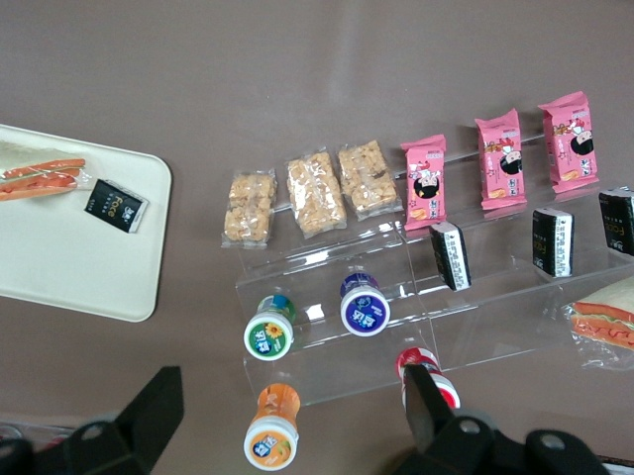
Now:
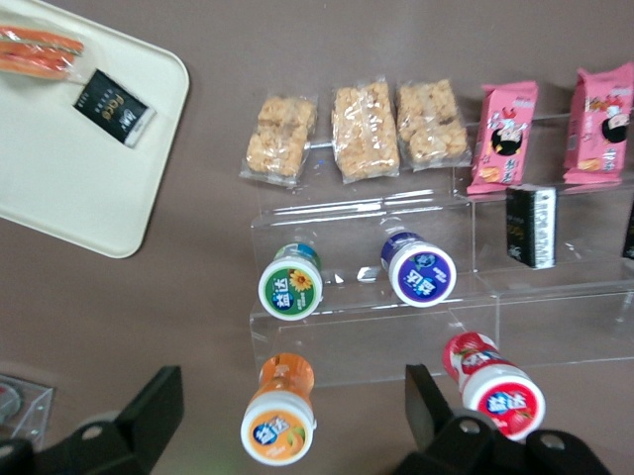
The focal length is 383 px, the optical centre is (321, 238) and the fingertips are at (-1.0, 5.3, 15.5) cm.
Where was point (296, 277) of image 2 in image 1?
[270, 328]
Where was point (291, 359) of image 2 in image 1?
[279, 388]
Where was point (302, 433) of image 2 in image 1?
[288, 445]
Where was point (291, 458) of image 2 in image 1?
[283, 464]
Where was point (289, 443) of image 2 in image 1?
[280, 453]
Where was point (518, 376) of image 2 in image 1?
[442, 383]
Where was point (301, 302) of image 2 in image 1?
[277, 345]
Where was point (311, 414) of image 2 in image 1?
[294, 430]
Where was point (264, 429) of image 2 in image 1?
[260, 446]
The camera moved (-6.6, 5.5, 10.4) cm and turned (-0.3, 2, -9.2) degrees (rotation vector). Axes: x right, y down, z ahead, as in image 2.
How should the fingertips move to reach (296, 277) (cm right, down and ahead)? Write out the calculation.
Same point in image 1: (270, 328)
Lens distortion: small
With the camera's turn undone = (270, 328) rotated by (0.3, -2, 9.2) degrees = (243, 316)
Shift in x = 243 - 296 = -53 px
Pixels from centre = 243 - 321 = -78 px
Depth = (focal length * move right - pixels from centre * move ahead) / shift = (383 * (-6.6) - (-78) * 10.4) / (-53) = (-2527.8 - (-811.2)) / (-53) = -1716.6 / (-53) = 32.4 cm
Right of the camera = (x - centre x) * depth / focal length = (296 - 321) * 32.4 / 383 = -2.1 cm
Down from the camera = (y - centre y) * depth / focal length = (277 - 238) * 32.4 / 383 = 3.3 cm
Offset = (right, down, depth) - fingertips = (-2.1, 3.3, 32.4) - (-1.0, 5.3, 15.5) = (-1.1, -2.0, 16.9) cm
Between the fingers? no
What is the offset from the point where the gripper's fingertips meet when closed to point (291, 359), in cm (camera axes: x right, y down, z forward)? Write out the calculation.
Same point in image 1: (279, 388)
Lens distortion: small
With the camera's turn undone = (279, 388) rotated by (0.3, -2, 9.2) degrees = (242, 377)
Shift in x = 242 - 291 = -49 px
Pixels from centre = 242 - 321 = -79 px
Depth = (focal length * move right - pixels from centre * move ahead) / shift = (383 * (-6.6) - (-79) * 10.4) / (-49) = (-2527.8 - (-821.6)) / (-49) = -1706.2 / (-49) = 34.8 cm
Right of the camera = (x - centre x) * depth / focal length = (291 - 321) * 34.8 / 383 = -2.7 cm
Down from the camera = (y - centre y) * depth / focal length = (359 - 238) * 34.8 / 383 = 11.0 cm
Offset = (right, down, depth) - fingertips = (-2.7, 11.0, 34.8) - (-1.0, 5.3, 15.5) = (-1.7, 5.7, 19.3) cm
Between the fingers? no
